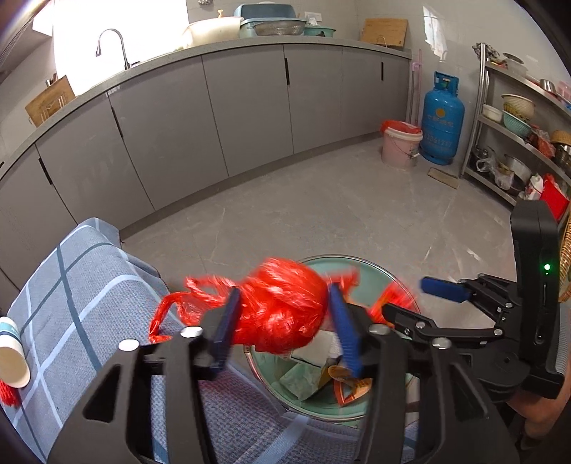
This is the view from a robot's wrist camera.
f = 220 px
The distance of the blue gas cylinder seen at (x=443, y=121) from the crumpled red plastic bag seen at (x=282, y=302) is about 1558 mm.
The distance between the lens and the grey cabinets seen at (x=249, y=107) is 926 mm.
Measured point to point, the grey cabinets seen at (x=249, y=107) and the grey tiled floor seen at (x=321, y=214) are 613 mm apart.
